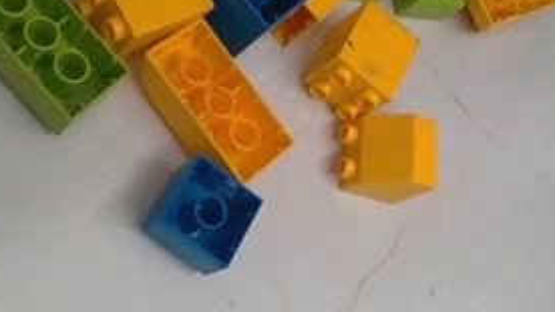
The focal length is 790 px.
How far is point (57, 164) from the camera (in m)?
0.295
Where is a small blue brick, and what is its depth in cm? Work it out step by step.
Position in the image: (202, 218)
Edge pixels: (177, 257), (231, 175)
Size in pixels = √((231 - 177)² + (257 - 175)²) = 98 px
Actual size ≈ 3.7 cm
Distance = focal length · actual size / size in pixels = 790 · 3.7 / 98 = 29.8 cm
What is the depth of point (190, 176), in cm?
29.5
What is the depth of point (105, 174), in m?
0.303
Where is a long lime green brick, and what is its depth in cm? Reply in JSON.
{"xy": [27, 31], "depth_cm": 28.6}
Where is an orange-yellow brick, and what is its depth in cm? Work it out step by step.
Position in the image: (196, 85)
Edge pixels: (163, 41), (258, 171)
Size in pixels = √((258 - 163)² + (171 - 41)²) = 161 px
Actual size ≈ 6.4 cm
Distance = focal length · actual size / size in pixels = 790 · 6.4 / 161 = 31.4 cm
